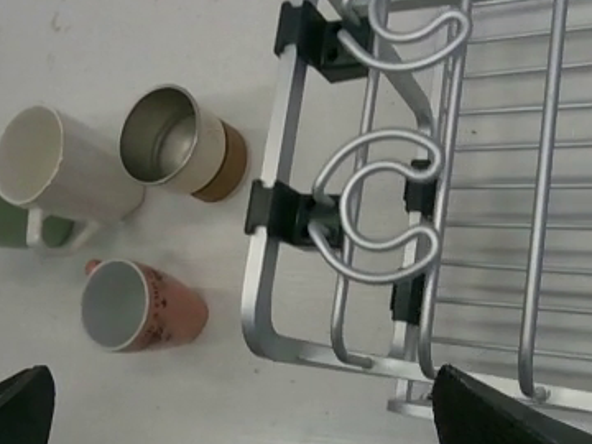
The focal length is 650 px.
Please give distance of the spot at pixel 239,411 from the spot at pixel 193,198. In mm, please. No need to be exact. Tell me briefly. They're about 186 millimetres apart.
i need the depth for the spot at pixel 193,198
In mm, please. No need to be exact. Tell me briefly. The spot at pixel 193,198 sits about 559 millimetres away.
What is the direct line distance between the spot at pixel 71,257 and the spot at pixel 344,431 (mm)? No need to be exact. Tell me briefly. 320 millimetres or so.
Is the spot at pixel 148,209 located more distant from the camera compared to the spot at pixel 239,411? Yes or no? yes
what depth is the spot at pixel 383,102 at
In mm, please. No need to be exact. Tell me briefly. Somewhere near 494 millimetres.
